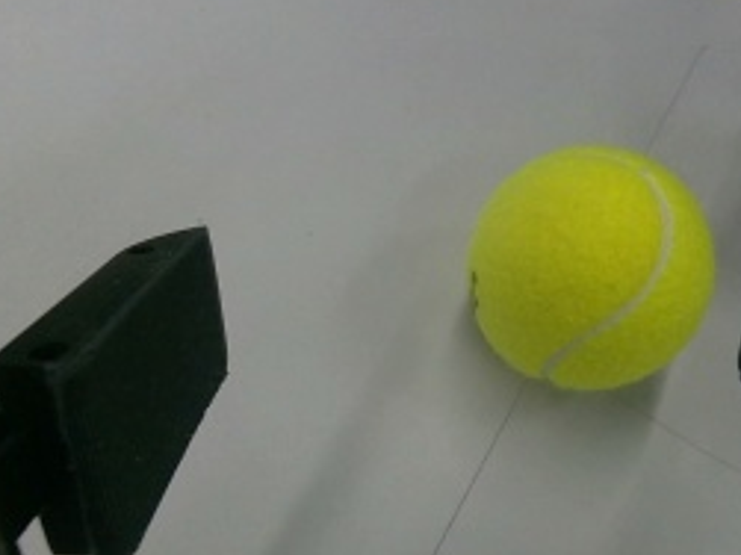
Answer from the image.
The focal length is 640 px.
Quick one: is the ball under 5 inches wide? Yep
How far from the camera would you say the ball is? Roughly 5.8 inches
